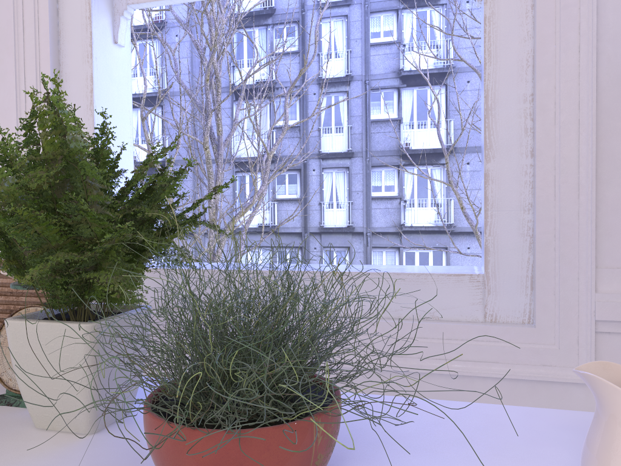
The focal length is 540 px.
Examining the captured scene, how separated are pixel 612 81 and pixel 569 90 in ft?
0.27

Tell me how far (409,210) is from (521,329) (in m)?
3.40

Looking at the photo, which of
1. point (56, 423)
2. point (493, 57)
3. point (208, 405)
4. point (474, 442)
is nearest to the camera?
point (208, 405)

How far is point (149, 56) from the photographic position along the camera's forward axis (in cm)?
514

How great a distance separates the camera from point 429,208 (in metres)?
4.47

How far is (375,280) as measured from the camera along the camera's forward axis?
1.28 meters

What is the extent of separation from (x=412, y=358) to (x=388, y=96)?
3634mm

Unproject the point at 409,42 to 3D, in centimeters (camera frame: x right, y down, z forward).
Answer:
(82, -158, 447)

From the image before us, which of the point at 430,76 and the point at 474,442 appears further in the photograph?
the point at 430,76

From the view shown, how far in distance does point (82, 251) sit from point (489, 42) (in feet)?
3.11

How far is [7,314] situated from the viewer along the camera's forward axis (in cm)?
114

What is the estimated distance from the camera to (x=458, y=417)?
85cm

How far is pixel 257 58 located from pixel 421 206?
5.94ft

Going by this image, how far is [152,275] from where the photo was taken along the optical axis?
1446 mm

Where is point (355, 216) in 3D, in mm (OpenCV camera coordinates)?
(385, -144, 4646)

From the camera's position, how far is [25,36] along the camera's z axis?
148 cm

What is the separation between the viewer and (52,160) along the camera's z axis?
741 mm

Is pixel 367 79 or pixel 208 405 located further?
pixel 367 79

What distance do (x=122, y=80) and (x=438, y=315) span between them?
44.5 inches

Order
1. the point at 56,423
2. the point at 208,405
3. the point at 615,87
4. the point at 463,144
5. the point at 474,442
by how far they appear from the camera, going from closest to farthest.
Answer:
the point at 208,405 < the point at 474,442 < the point at 56,423 < the point at 615,87 < the point at 463,144

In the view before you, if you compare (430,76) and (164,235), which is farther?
(430,76)

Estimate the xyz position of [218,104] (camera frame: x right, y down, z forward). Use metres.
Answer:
(-0.50, -0.69, 2.91)

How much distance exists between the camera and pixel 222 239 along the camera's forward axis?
10.6 ft
